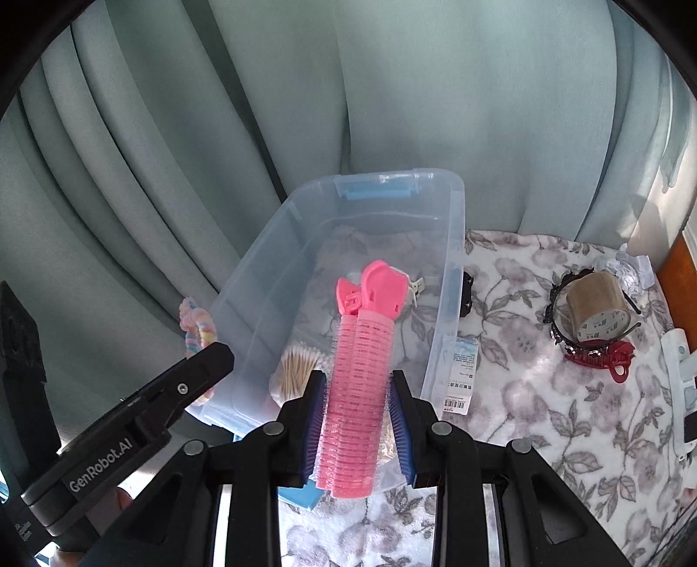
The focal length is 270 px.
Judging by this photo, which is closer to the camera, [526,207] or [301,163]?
[526,207]

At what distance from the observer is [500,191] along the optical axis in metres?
0.32

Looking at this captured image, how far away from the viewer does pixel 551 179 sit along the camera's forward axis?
0.25m

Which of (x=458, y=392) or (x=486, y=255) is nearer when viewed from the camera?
(x=458, y=392)

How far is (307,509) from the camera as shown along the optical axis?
13.3cm

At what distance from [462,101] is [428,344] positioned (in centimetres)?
30.2

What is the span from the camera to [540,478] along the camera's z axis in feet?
0.16

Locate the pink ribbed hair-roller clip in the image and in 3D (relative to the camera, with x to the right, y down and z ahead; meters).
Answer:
(360, 384), at (0.003, 0.033, 0.112)

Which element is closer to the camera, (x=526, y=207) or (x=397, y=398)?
(x=397, y=398)

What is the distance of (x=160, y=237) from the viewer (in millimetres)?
208

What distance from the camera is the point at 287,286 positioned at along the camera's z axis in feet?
1.08

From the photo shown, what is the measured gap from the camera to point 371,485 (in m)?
0.10

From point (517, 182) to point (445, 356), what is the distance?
30.9cm

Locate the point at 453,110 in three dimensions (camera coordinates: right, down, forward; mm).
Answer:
(118, -229, 234)

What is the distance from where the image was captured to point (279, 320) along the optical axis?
12.91 inches

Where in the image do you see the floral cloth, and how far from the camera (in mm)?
[523, 393], 248 mm

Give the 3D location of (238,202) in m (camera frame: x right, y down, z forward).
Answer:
(-0.169, -0.156, 0.350)

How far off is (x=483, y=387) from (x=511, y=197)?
271 millimetres

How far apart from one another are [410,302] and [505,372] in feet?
0.52
